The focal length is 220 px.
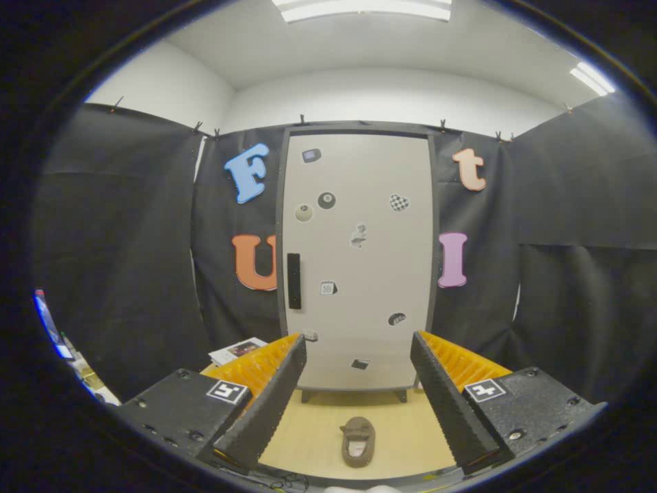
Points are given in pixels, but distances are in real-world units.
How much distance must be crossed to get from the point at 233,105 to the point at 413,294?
1947mm

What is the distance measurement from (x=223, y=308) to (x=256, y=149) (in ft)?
3.318

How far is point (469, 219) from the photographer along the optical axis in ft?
3.178

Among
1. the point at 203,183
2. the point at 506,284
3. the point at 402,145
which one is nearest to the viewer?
the point at 402,145

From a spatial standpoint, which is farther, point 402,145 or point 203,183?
point 203,183

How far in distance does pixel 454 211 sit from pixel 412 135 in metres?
0.668

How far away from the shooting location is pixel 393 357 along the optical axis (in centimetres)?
51.2

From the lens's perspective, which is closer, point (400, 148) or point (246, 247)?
point (400, 148)

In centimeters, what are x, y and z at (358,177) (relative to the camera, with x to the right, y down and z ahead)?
(6.9, -18.9, 50.9)

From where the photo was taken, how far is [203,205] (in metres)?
1.118

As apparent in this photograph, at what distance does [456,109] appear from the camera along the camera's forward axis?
1.024 meters

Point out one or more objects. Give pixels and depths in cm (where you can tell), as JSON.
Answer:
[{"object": "shoe cabinet", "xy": [359, 260], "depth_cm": 51.6}, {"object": "wooden floor", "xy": [401, 431]}, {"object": "dark handle", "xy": [293, 281], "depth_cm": 52.8}]

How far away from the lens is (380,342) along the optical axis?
1.693ft

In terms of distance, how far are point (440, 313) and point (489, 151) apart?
111.0 cm

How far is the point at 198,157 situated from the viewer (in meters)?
1.114

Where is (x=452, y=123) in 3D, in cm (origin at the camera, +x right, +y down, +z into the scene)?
(72.6, -88.5, 102.2)

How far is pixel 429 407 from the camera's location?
0.494 m

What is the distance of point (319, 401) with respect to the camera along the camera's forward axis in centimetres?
59.7
